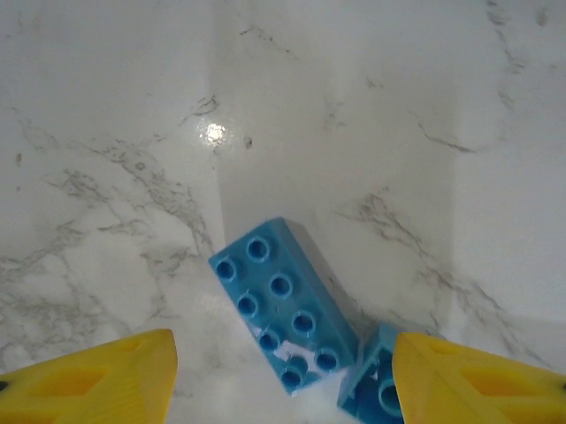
* **estimated width of the blue lego at x=302, y=331:** 34mm.
* **viewer distance to the blue lego at x=302, y=331:** 128mm.
* **physical length of the blue lego at x=302, y=331:** 60mm.
